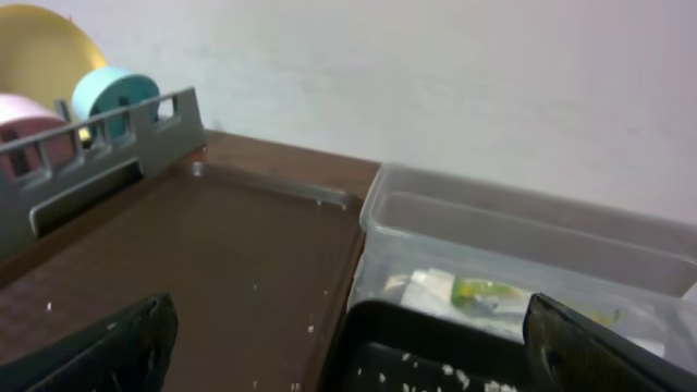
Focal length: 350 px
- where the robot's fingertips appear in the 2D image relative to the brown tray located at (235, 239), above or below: Below
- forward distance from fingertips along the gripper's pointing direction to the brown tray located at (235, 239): 266 mm
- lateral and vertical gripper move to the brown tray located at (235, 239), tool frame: Left: 124 mm, down: 138 mm
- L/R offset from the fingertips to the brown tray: Left: 124 mm
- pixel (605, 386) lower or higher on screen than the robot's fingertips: Lower
